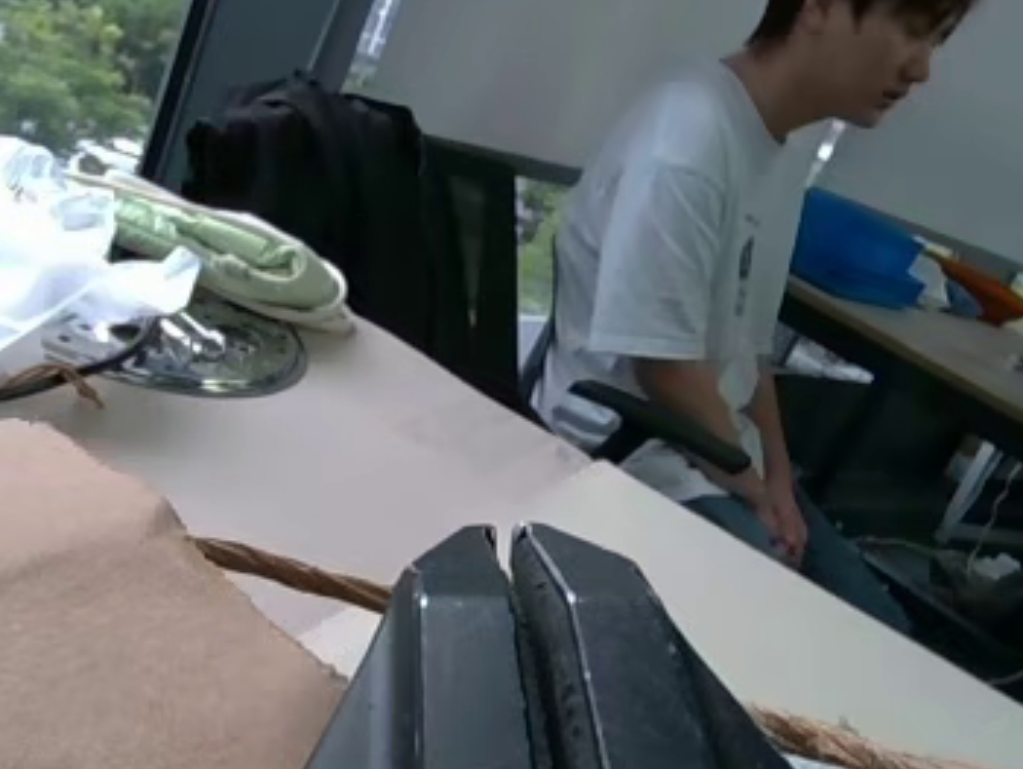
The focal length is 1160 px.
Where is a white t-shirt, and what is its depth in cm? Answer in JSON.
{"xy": [664, 282], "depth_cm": 119.8}
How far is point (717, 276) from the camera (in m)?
1.251
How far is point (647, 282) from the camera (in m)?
1.199
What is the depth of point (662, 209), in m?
1.179
